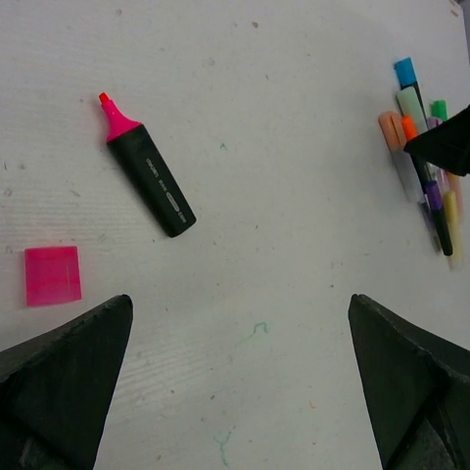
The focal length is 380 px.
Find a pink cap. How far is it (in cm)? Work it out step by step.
Pixel: (52, 269)
Endpoints: (51, 247), (54, 303)
Size in pixels = sqrt((54 - 51)^2 + (303 - 247)^2) = 56 px
Actual size ≈ 3.0 cm
Distance from the camera = focal length * actual size / size in pixels = 380 * 3.0 / 56 = 20.4 cm
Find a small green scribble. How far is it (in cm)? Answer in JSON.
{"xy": [222, 443], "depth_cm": 27.5}
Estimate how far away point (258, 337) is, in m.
0.31
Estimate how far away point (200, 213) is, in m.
0.28
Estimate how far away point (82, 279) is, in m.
0.22
